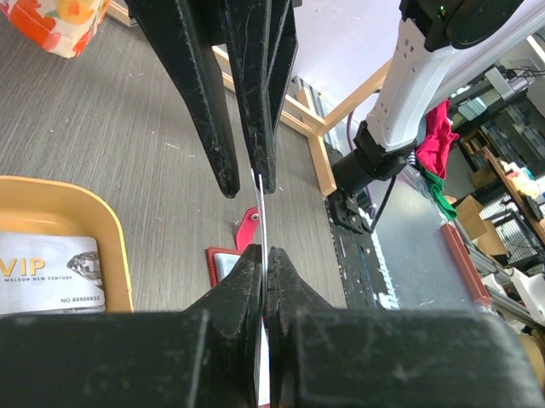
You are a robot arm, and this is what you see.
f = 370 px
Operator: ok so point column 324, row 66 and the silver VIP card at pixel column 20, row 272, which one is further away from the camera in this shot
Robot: Point column 324, row 66.
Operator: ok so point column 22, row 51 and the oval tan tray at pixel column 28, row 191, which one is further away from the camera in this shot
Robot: Point column 22, row 51.
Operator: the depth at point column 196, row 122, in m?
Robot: Approx. 0.133 m.
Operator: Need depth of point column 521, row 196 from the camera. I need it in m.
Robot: Approx. 2.629 m.
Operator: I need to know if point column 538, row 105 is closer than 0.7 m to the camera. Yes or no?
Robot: No.
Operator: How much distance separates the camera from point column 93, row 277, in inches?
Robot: Approx. 10.2 in.
